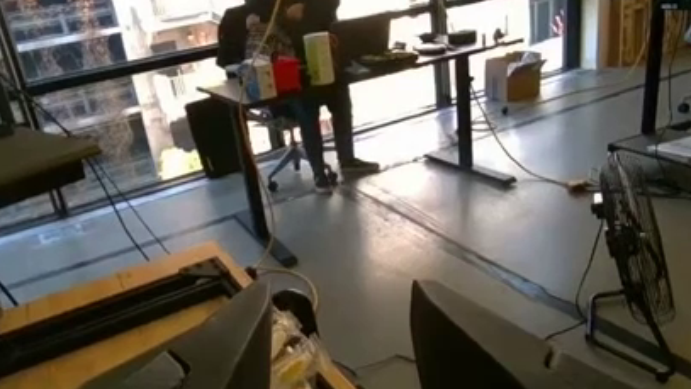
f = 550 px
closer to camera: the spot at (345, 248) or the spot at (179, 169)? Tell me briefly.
Looks like the spot at (345, 248).

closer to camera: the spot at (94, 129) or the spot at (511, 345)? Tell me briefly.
Looks like the spot at (511, 345).

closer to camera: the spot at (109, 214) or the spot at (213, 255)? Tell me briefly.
Looks like the spot at (213, 255).

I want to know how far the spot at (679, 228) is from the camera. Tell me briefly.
It's roughly 2.50 metres from the lens.

